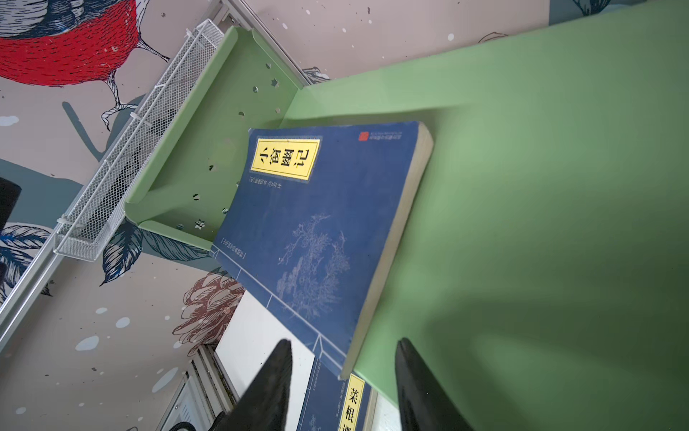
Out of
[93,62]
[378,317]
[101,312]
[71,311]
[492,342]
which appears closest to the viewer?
[492,342]

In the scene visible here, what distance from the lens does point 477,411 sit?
0.088 m

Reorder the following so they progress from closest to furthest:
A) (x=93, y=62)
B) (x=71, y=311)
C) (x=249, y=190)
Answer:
(x=249, y=190), (x=93, y=62), (x=71, y=311)

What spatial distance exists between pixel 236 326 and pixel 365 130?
63.2cm

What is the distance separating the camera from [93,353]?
518 mm

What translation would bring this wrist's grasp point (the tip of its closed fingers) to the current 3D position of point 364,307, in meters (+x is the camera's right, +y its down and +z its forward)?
(0.011, -0.006, 0.025)

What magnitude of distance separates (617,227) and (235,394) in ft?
2.197

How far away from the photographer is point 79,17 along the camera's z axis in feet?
1.350

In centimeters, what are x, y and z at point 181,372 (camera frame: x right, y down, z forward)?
(-43.9, 40.7, 65.2)

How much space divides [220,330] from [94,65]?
2.089 ft

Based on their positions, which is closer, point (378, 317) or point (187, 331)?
point (378, 317)

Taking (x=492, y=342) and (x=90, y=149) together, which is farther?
(x=90, y=149)

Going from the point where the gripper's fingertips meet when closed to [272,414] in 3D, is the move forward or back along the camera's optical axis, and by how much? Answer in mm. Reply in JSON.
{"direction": "back", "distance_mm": 25}

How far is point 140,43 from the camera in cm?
46.8

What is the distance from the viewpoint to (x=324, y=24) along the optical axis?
49.7 centimetres

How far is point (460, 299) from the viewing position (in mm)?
105

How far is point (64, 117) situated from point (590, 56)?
68.7cm

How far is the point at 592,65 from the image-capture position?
11.0cm

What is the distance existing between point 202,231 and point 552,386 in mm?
267

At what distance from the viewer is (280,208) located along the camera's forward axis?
18.8 centimetres

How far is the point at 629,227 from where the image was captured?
0.272 feet

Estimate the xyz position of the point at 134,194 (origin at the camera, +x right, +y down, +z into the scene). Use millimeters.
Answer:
(-166, -13, 192)

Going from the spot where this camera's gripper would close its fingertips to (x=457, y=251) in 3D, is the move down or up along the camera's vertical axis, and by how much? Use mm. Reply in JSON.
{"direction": "up", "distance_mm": 33}

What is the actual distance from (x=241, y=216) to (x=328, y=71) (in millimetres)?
522

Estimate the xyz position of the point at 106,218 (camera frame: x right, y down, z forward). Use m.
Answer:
(-0.450, 0.012, 0.457)

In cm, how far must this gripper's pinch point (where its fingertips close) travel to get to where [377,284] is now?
3.8

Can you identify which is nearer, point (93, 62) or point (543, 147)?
point (543, 147)
